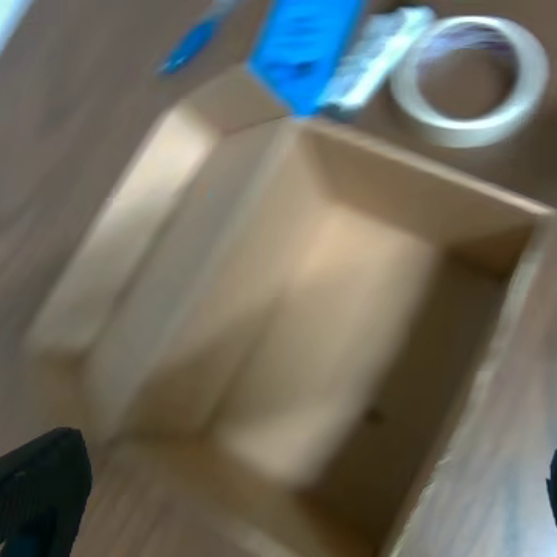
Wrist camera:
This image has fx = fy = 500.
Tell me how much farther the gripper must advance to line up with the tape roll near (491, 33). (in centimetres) ~34.0 cm
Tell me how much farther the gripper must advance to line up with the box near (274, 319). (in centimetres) ~22.5 cm
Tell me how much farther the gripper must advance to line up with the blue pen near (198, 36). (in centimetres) ~39.6 cm
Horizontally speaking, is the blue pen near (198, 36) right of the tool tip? nope
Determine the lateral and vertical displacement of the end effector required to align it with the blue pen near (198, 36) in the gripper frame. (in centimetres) 9.9 cm left, 7.1 cm up
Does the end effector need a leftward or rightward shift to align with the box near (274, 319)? left
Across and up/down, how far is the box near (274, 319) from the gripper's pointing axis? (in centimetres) 2.8 cm left, 10.3 cm down
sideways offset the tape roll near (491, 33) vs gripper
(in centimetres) 12.8 cm right
